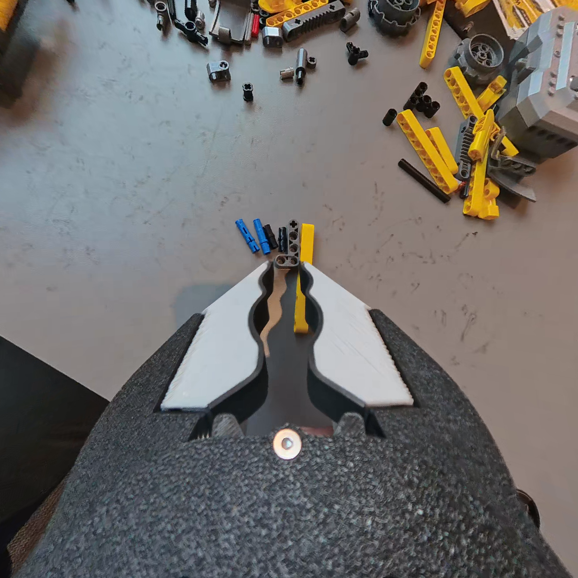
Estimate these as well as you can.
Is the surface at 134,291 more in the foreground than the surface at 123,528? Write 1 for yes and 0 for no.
0
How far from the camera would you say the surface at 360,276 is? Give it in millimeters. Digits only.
165
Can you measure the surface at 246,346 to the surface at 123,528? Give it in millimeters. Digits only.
47
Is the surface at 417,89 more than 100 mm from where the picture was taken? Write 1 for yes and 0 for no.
1
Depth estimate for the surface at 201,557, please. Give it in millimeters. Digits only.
38
